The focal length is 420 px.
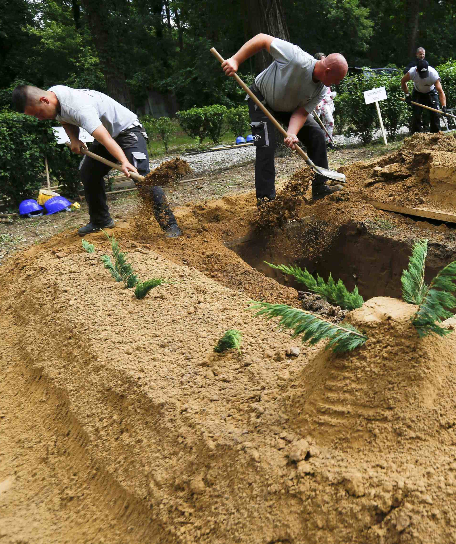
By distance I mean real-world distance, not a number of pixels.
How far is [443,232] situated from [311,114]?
1.96 metres

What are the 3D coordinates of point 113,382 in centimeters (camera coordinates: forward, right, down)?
(221, -60, 58)

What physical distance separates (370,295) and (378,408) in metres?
3.05

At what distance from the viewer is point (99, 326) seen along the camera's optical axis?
2699 millimetres

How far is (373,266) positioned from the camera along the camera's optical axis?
422 cm

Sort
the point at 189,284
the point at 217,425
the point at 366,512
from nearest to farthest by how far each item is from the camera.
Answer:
1. the point at 366,512
2. the point at 217,425
3. the point at 189,284

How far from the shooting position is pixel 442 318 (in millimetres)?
2859

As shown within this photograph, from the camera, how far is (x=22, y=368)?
2873 mm

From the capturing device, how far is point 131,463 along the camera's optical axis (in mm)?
1834

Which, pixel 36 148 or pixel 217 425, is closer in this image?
pixel 217 425

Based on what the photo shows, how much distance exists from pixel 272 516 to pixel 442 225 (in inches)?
131

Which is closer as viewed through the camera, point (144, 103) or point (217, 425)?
point (217, 425)

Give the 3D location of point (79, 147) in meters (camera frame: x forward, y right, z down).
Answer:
(4.33, -1.51, -1.27)

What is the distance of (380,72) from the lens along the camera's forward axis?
1606cm

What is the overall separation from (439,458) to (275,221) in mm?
3318

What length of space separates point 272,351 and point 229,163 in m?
9.10

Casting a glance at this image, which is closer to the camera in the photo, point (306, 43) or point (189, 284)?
point (189, 284)

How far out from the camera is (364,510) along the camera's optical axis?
130cm

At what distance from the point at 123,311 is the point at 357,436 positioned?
1.83 metres

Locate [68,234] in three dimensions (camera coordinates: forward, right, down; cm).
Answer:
(502, -189, -44)

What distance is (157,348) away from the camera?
2.40 meters

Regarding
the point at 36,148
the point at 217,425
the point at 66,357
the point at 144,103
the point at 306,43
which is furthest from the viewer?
the point at 144,103

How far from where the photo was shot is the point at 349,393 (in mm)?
1514
